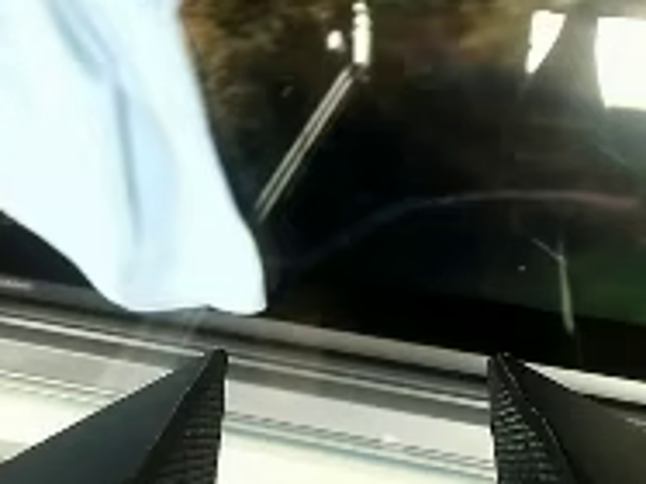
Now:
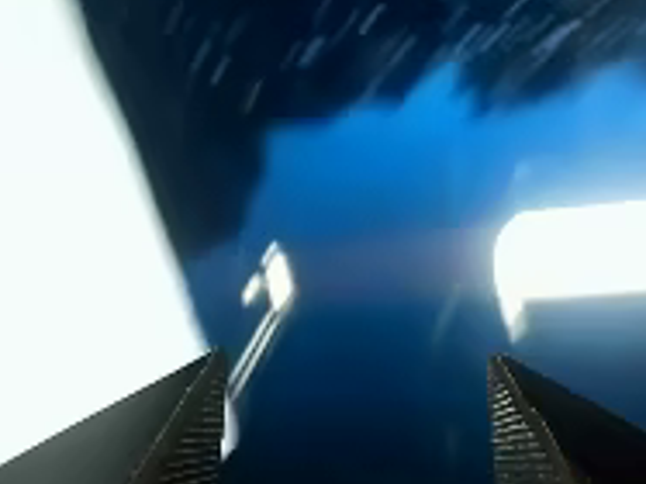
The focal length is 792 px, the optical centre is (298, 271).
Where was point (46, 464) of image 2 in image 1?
on the gripper
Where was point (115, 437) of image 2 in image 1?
on the gripper
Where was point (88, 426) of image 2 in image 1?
on the gripper
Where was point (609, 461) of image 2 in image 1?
on the gripper
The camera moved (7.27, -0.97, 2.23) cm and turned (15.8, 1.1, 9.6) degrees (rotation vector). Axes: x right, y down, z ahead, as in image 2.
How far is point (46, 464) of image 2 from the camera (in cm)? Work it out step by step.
Match in image 1: it moves with the camera, so can't triangulate
Estimated depth ≈ 11.7 cm
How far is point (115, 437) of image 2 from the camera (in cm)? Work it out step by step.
Match in image 1: it moves with the camera, so can't triangulate
Estimated depth ≈ 12.7 cm
